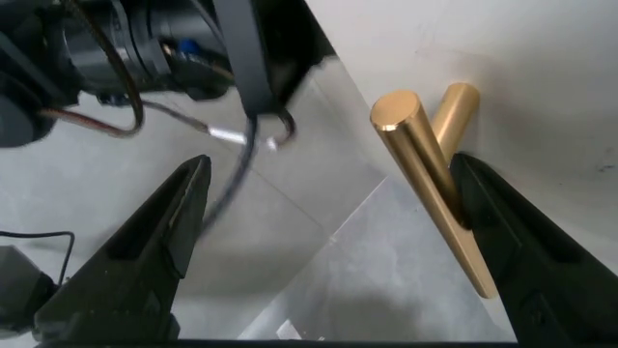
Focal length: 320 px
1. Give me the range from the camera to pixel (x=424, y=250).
74.0 cm
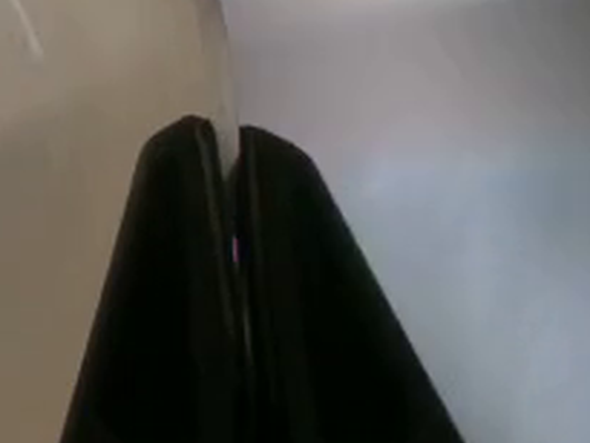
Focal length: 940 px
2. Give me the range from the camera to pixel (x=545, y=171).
66.8 cm
